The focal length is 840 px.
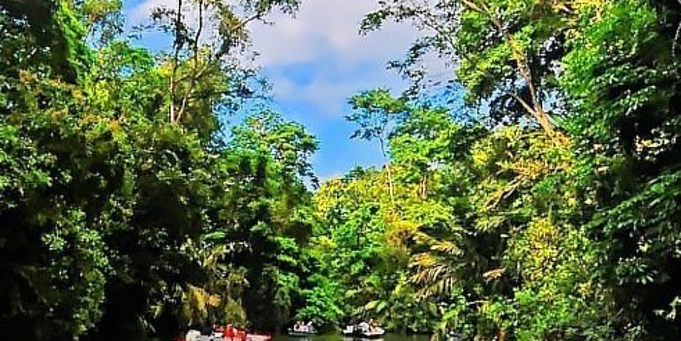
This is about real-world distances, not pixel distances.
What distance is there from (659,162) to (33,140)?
41.2ft

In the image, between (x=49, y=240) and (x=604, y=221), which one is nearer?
(x=604, y=221)

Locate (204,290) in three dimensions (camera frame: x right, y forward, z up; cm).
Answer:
(-529, 3260, -467)

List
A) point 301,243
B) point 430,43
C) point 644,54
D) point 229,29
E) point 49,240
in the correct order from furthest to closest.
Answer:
1. point 301,243
2. point 229,29
3. point 430,43
4. point 49,240
5. point 644,54

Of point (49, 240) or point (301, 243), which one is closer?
point (49, 240)

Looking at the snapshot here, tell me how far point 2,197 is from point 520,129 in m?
13.8

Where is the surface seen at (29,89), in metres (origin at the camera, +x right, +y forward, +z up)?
(-7.23, 19.49, 1.89)

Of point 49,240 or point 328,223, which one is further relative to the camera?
point 328,223

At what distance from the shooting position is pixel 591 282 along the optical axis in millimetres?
15724

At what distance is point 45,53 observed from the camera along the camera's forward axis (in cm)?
2150

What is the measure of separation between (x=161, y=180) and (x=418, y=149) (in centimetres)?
1986

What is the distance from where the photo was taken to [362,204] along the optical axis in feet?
169

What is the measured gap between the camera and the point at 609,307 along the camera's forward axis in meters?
15.7

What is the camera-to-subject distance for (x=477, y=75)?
23832 mm

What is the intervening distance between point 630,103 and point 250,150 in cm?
2972

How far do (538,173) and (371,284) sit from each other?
2776cm

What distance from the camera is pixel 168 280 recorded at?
31.3 metres

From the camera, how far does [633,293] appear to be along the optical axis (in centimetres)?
1359

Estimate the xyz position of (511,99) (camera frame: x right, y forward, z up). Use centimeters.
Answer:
(502, 2509, 210)

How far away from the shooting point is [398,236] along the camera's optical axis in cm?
4196

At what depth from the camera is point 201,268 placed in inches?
1289

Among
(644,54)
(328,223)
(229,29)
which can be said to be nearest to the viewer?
(644,54)

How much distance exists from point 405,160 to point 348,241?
742 centimetres
